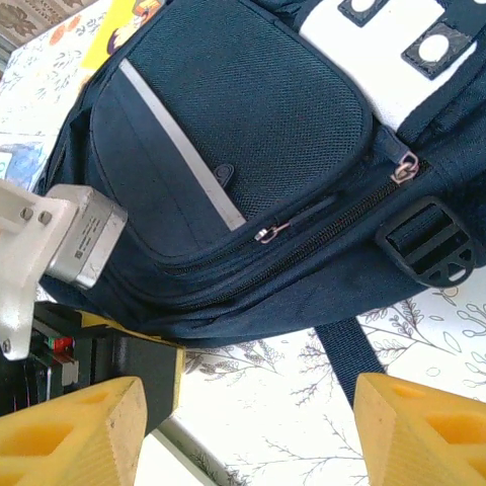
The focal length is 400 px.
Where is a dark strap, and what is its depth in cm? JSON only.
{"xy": [350, 354], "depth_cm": 21.4}
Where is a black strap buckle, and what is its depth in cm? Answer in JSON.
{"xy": [427, 240], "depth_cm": 16.7}
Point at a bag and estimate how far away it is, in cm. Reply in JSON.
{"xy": [297, 192], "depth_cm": 19.9}
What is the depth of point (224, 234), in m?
0.207
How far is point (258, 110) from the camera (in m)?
0.235
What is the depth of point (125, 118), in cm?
30.3
